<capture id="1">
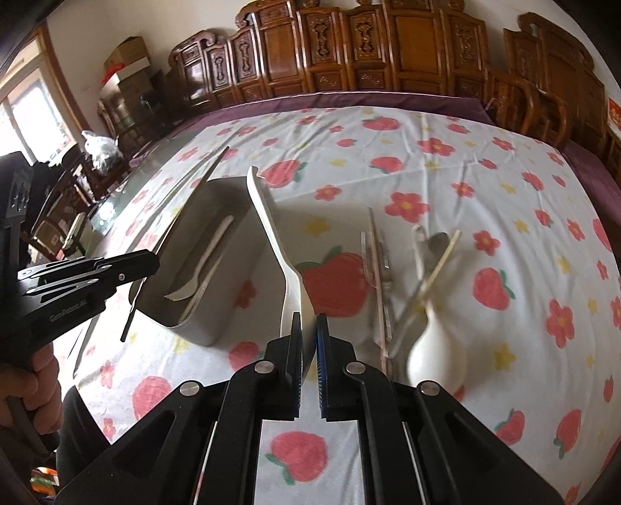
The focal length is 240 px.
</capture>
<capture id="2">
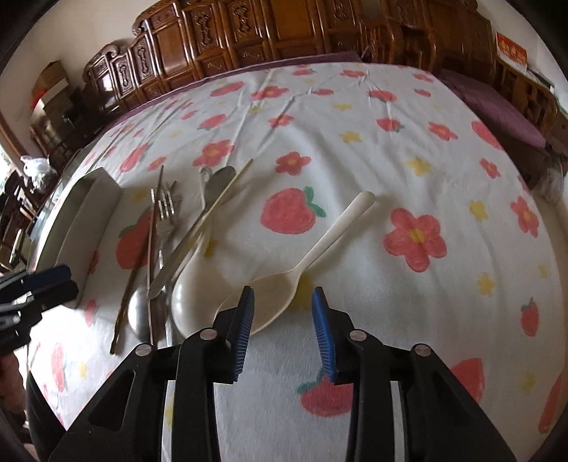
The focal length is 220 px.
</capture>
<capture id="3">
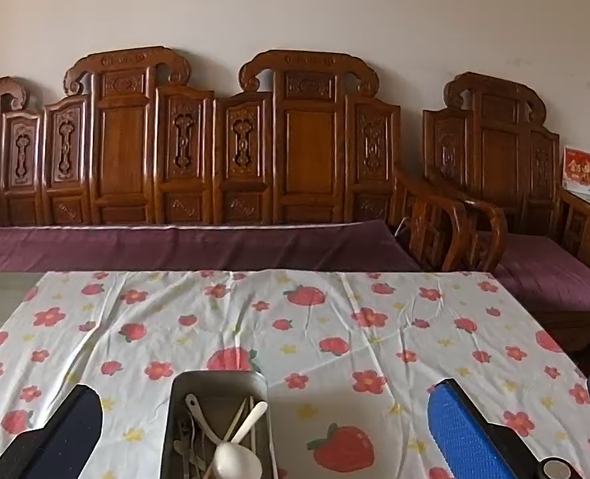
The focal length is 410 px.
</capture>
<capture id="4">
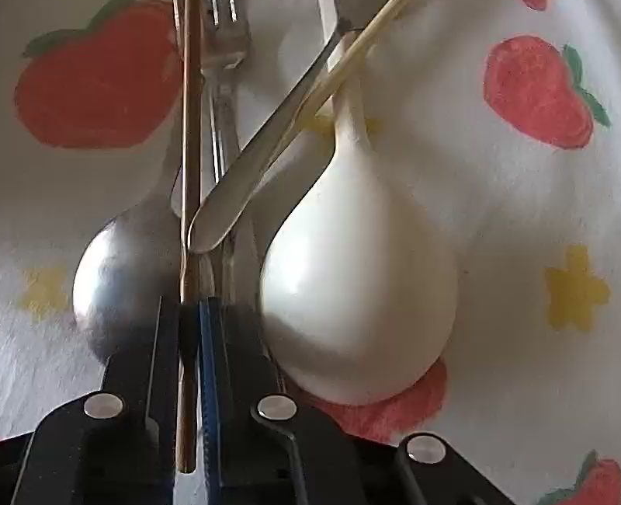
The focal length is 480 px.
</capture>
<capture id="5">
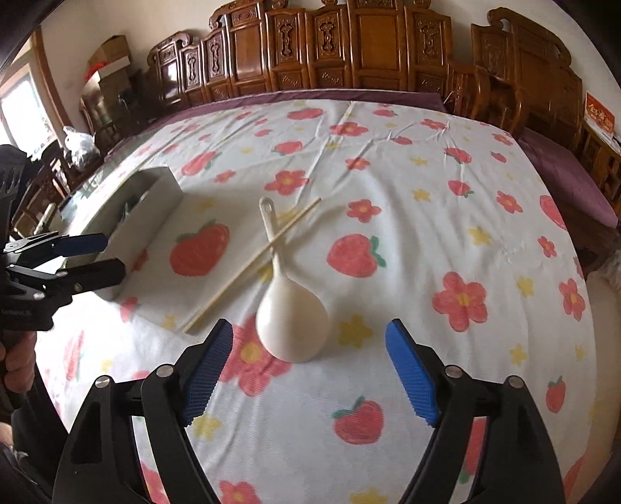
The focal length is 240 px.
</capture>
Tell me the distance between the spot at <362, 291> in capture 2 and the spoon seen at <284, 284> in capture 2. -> 53 millimetres or so.
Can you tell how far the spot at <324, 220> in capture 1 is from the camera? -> Depth: 290 millimetres.
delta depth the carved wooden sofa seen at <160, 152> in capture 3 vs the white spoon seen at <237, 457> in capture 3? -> That's about 1038 millimetres.
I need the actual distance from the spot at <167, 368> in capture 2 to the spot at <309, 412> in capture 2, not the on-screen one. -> My estimate is 92 millimetres.
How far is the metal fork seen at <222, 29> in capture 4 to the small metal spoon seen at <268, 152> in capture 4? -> It's about 60 millimetres.
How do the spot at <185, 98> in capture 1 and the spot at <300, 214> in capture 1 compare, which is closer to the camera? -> The nearer one is the spot at <300, 214> in capture 1.
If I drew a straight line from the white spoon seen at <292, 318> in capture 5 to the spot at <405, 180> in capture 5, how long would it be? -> Straight line: 220 millimetres.
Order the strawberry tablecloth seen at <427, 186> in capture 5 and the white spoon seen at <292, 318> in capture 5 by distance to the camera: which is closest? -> Going with the white spoon.
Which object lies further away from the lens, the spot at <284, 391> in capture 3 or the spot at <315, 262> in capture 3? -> Farther: the spot at <315, 262> in capture 3
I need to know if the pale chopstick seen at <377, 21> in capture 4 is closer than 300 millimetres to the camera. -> Yes.
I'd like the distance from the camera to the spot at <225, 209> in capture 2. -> 198 millimetres, roughly.
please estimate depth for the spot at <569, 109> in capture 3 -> I'd estimate 1539 millimetres.
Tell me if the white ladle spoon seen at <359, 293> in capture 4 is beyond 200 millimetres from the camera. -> No.
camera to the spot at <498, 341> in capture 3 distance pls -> Maybe 685 millimetres.
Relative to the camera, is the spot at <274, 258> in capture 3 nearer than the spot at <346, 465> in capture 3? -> No.
